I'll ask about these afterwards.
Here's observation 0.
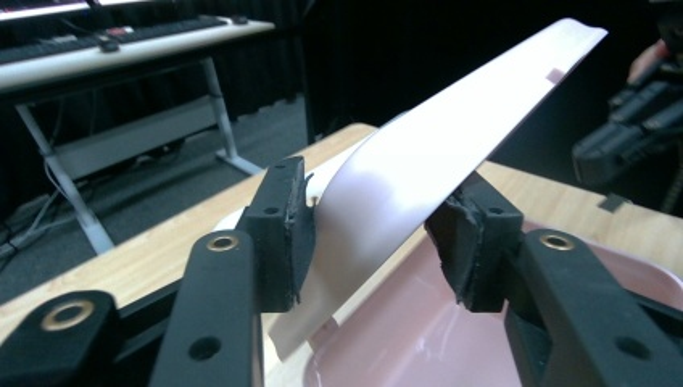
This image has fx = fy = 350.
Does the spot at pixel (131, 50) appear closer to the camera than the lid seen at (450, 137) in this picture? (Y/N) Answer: N
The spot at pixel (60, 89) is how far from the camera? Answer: Around 0.919 m
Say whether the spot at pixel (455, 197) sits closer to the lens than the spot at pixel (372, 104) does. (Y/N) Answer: Y
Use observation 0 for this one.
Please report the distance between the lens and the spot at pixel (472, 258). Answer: Around 0.081 m
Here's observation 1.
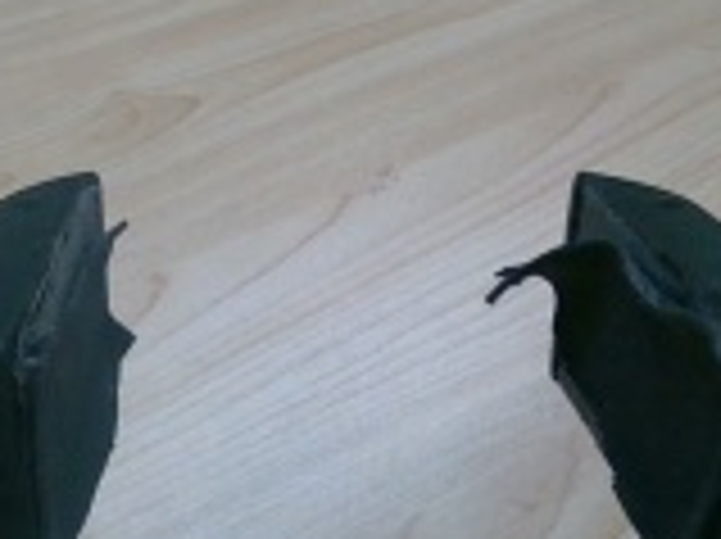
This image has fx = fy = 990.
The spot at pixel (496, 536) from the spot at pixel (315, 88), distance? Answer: Around 0.166 m
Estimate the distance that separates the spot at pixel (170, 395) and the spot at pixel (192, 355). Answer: Around 0.014 m
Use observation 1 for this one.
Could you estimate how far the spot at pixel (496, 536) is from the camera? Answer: Around 0.237 m
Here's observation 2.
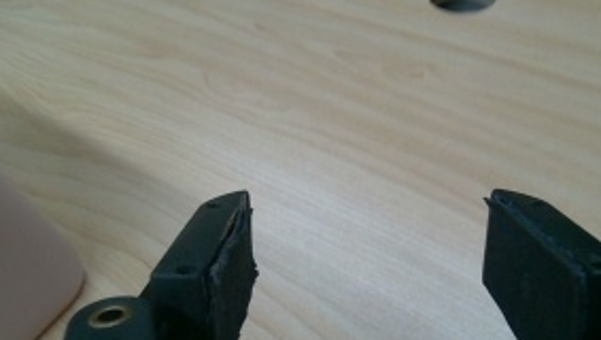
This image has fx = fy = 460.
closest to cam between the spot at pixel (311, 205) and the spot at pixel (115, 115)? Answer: The spot at pixel (311, 205)
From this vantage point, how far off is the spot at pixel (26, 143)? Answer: Around 0.314 m
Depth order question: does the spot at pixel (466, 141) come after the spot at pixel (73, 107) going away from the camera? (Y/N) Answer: N
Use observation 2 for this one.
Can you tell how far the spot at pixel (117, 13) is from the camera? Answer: Around 0.407 m
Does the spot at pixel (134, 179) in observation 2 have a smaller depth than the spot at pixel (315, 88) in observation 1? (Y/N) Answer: Y
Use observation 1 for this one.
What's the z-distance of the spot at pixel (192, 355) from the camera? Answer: Around 0.260 m
